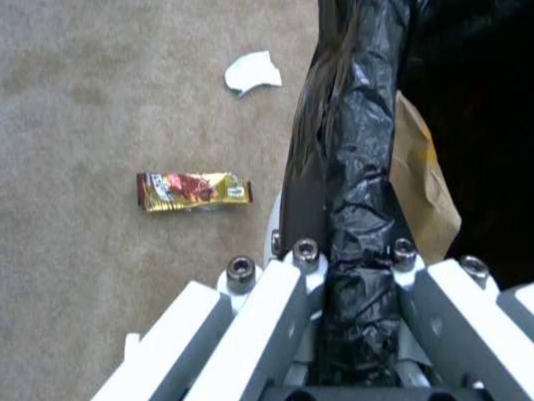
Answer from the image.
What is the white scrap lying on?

The carpet

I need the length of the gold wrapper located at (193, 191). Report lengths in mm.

195

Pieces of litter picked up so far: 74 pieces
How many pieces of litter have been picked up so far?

74 pieces

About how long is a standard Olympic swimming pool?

A standard Olympic swimming pool is 50 metres long.

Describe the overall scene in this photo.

A gripper with pale grey and white fingers is positioned over the edge of a container lined with shiny black plastic. A brown paper item is inside the lining, while a gold and red wrapper and a white scrap lie on the beige carpet to the left.

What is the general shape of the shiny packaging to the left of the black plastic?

A flat rectangle

